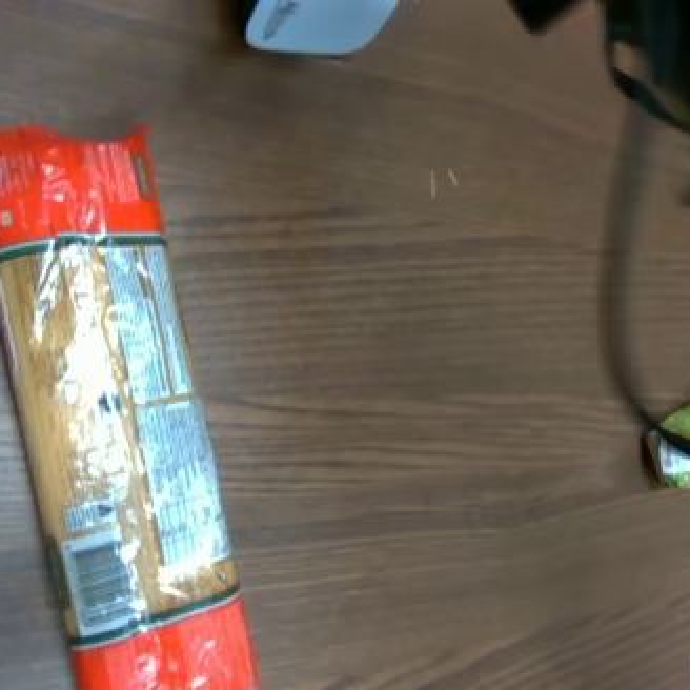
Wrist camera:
**Question:** If the end effector should aim straight at the white barcode scanner seen at (343, 34), what in-plane move is needed?
1. 0.3 in right, then 3.1 in up
2. 0.3 in right, then 3.1 in down
**Answer:** 1.

**Question:** What's the approach distance from the fingertips to the white barcode scanner seen at (343, 34)?
1. 32.9 in
2. 22.6 in
3. 47.8 in
4. 15.5 in
**Answer:** 4.

